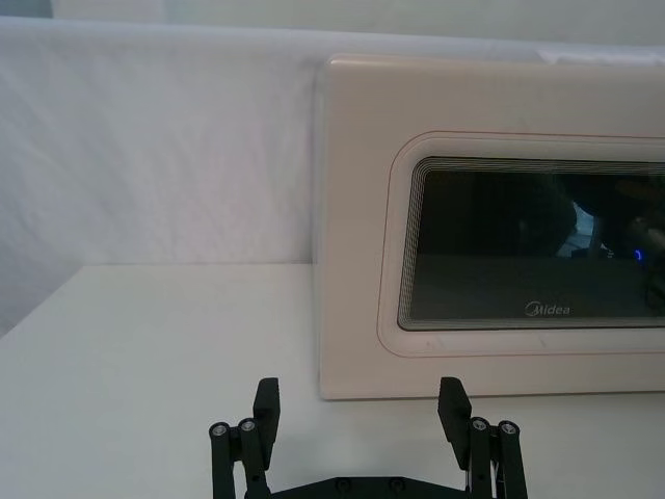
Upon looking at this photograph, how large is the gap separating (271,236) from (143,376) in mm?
256

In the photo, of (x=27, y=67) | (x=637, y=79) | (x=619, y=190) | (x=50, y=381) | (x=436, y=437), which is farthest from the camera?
(x=27, y=67)

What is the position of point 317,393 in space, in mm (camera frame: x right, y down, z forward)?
(-16, 125, 359)

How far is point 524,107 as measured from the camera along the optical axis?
0.770 ft

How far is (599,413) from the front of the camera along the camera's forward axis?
1.077ft

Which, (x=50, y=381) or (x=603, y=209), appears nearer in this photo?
(x=603, y=209)

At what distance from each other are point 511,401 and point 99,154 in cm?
51.6

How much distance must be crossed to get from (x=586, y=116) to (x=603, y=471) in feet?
0.775

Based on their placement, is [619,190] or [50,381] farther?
[50,381]

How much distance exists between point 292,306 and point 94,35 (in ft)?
1.212

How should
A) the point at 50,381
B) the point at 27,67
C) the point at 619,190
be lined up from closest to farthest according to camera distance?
1. the point at 619,190
2. the point at 50,381
3. the point at 27,67

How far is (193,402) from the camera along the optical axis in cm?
34.4

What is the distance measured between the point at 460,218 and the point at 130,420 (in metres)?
0.294

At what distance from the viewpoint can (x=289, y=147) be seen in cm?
52.2

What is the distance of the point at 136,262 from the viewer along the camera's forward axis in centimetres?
55.3

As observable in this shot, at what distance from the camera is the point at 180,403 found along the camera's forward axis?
0.342 m

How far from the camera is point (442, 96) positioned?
9.03 inches

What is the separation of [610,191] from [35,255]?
0.631 m

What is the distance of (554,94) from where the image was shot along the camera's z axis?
0.764 ft

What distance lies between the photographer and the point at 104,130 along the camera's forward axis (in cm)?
48.3

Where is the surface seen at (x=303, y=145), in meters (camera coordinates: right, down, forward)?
(-0.041, -0.133, 0.524)

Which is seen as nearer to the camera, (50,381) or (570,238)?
(570,238)

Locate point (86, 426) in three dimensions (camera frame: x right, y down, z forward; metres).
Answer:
(-0.192, 0.137, 0.315)
